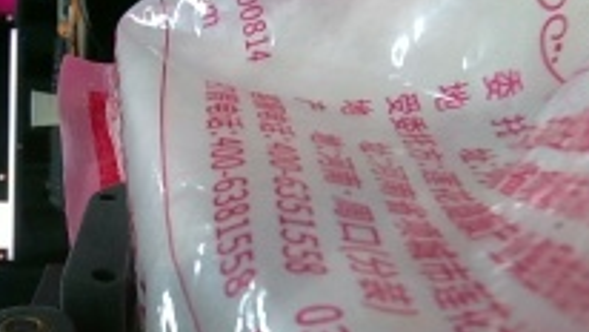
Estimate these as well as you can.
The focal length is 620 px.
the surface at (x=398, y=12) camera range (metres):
0.158
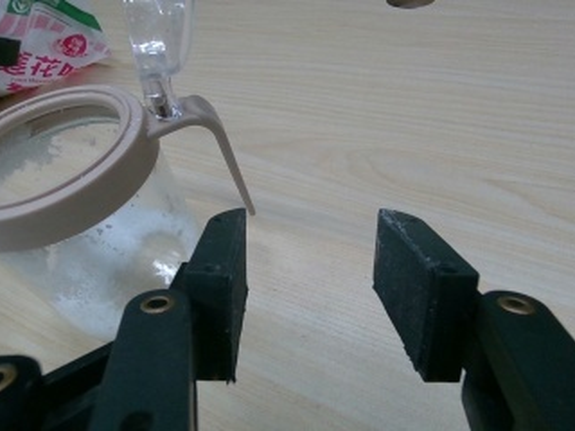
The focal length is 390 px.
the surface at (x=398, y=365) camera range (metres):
0.164
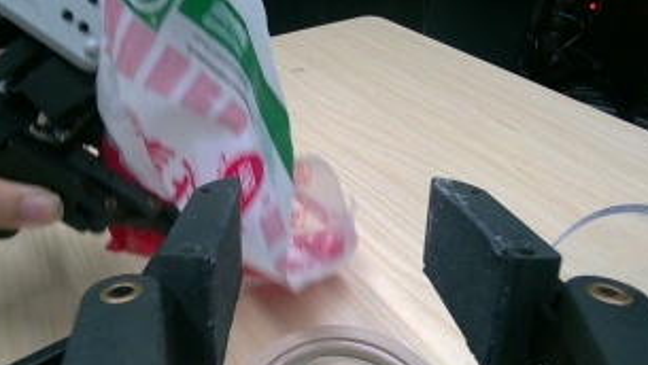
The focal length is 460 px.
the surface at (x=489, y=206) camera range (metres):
0.088
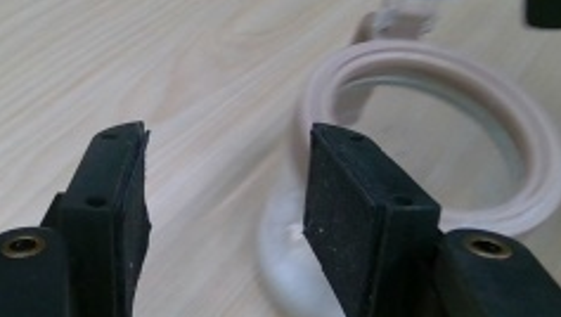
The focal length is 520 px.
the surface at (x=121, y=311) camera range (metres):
0.080
